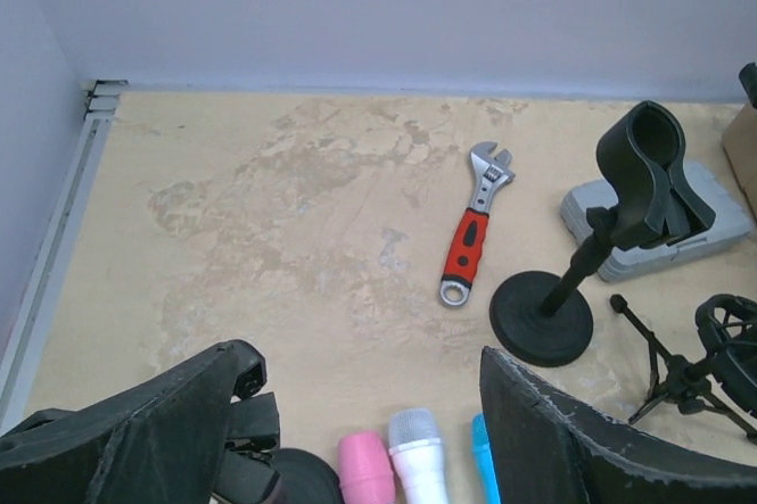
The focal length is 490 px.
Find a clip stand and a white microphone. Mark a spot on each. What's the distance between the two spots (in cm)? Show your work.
Clip stand: at (540, 314), depth ~ 51.3 cm
White microphone: at (416, 451), depth ~ 40.5 cm
Offset across the image ~ 17.2 cm
Depth offset = 51.3 - 40.5 = 10.8 cm
Distance = sqrt(offset across the image**2 + depth offset**2) = sqrt(17.2**2 + 10.8**2) = 20.3 cm
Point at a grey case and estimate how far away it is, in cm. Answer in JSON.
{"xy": [631, 263], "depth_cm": 52.6}
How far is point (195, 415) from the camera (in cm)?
11.2
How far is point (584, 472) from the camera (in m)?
0.075
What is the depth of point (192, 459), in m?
0.112
